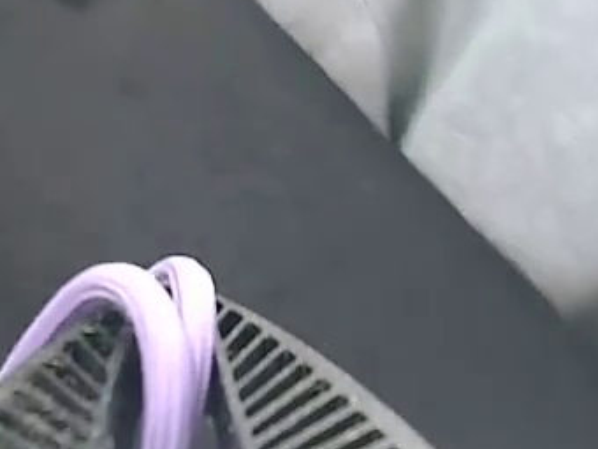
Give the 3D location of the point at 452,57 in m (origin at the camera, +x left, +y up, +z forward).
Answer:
(-0.087, 0.095, 0.450)

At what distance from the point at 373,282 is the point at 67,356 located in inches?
11.59

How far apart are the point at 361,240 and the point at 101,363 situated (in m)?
0.305

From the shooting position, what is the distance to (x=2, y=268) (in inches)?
13.08

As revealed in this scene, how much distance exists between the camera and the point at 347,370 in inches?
14.14

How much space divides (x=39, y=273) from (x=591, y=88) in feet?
0.911

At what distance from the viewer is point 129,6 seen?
1.487ft

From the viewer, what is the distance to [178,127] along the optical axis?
410mm

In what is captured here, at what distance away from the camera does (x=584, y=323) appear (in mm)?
459

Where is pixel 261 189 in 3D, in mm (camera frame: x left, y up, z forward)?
(19, 18, 405)

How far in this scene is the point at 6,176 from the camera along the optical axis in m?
0.359

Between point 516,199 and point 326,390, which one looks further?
point 516,199

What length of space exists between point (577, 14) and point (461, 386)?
186 mm

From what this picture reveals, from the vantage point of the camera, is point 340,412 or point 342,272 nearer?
point 340,412

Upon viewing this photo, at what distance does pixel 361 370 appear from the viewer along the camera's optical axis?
36.1 cm

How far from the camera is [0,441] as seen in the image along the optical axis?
9.3cm

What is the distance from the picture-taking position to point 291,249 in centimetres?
38.9

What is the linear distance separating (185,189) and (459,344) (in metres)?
0.152

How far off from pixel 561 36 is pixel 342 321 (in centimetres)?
17.8

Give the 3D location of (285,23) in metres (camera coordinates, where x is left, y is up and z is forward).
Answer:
(0.009, 0.132, 0.515)

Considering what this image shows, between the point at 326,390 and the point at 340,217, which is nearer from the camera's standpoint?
the point at 326,390
